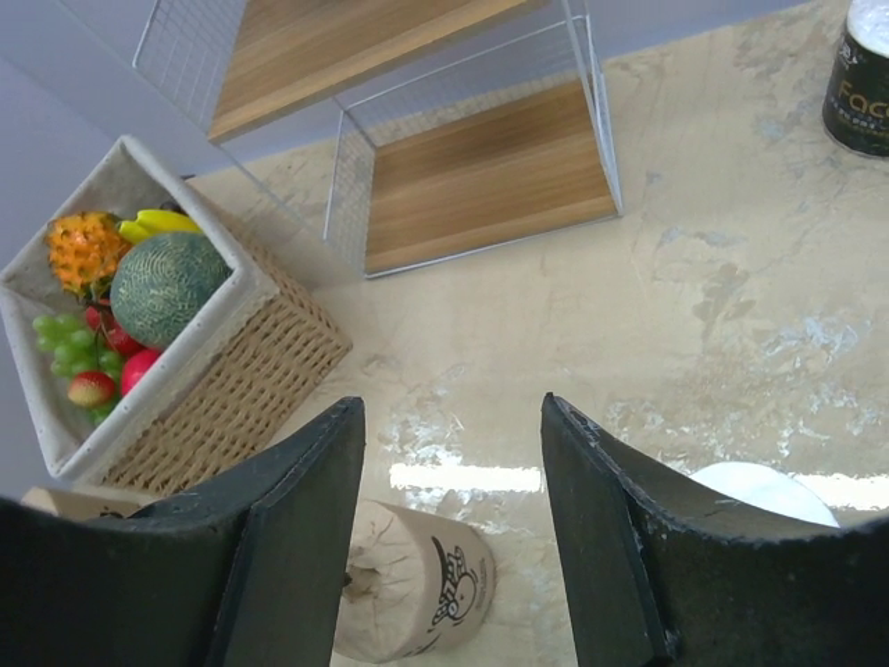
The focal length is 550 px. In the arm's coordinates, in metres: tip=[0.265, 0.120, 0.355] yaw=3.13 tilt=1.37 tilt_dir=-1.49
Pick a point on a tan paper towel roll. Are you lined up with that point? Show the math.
Tan paper towel roll: pixel (418, 596)
Spot straight below the gripper: (641, 546)
Gap right in the image ≈ -0.134 m
Gap up in the image ≈ -0.037 m
Image right, in the arm's axes = (cos(yaw), sin(yaw)) = (cos(3.13), sin(3.13)) = (-1.000, 0.012)
Image up, in the arm's axes = (-sin(yaw), cos(yaw)) = (-0.012, -1.000)
Move = gap right × image right + gap up × image up = -0.134 × (-1.000, 0.012) + (-0.037) × (-0.012, -1.000) = (0.134, 0.035) m
Goal = tip + move = (0.265, 0.120) + (0.134, 0.035) = (0.399, 0.155) m
Length of the move = √(0.134² + 0.035²) = 0.138 m
Lined up (within 0.02 m)? 0.138 ≥ 0.02, so no
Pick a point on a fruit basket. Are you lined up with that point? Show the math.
Fruit basket: pixel (260, 343)
Spot straight below the gripper: (641, 546)
Gap right in the image ≈ -0.315 m
Gap up in the image ≈ 0.190 m
Image right, in the arm's axes = (cos(yaw), sin(yaw)) = (cos(3.13), sin(3.13)) = (-1.000, 0.012)
Image up, in the arm's axes = (-sin(yaw), cos(yaw)) = (-0.012, -1.000)
Move = gap right × image right + gap up × image up = -0.315 × (-1.000, 0.012) + 0.190 × (-0.012, -1.000) = (0.313, -0.194) m
Goal = tip + move = (0.265, 0.120) + (0.313, -0.194) = (0.578, -0.074) m
Length of the move = √(0.313² + (-0.194)²) = 0.368 m
Lined up (within 0.02 m)? 0.368 ≥ 0.02, so no
